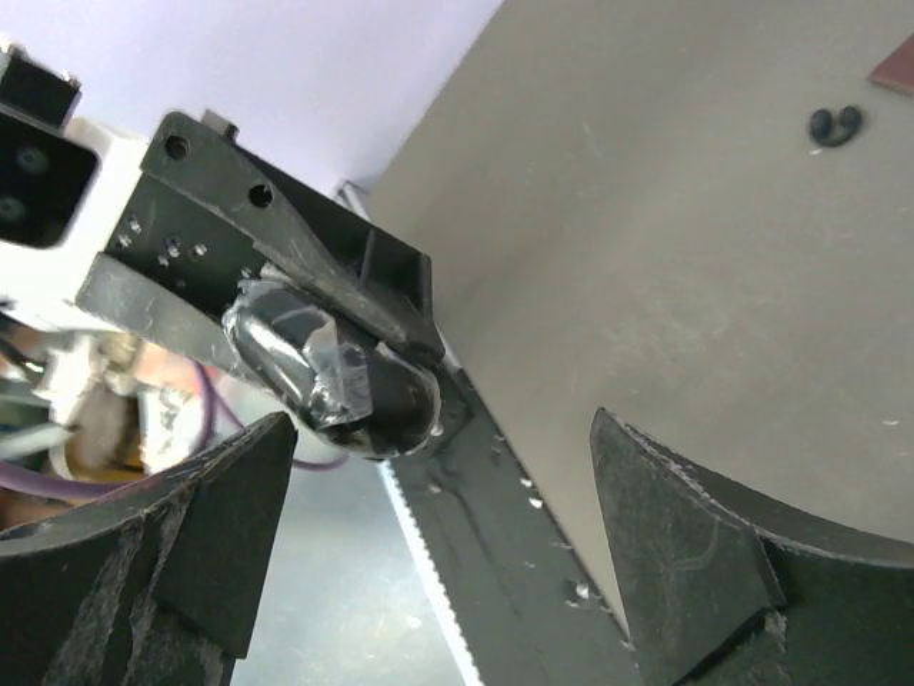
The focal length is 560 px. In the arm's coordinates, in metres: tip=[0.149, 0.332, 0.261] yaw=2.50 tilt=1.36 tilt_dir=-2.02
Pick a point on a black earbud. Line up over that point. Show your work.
Black earbud: at (823, 135)
Where the gripper would land: (442, 423)
Error right in the picture ≈ 0.097 m
Error up in the picture ≈ 0.211 m
Picture right, in the arm's axes = (cos(yaw), sin(yaw)) = (cos(2.50), sin(2.50)) = (-0.801, 0.598)
Picture up, in the arm's axes = (-sin(yaw), cos(yaw)) = (-0.598, -0.801)
Move = error right × picture right + error up × picture up = 0.097 × (-0.801, 0.598) + 0.211 × (-0.598, -0.801) = (-0.204, -0.111) m
Goal = tip + move = (0.149, 0.332) + (-0.204, -0.111) = (-0.055, 0.221) m
Distance to move = √((-0.204)² + (-0.111)²) = 0.232 m
Lined up before the move (within 0.02 m)? 0.232 ≥ 0.02, so no
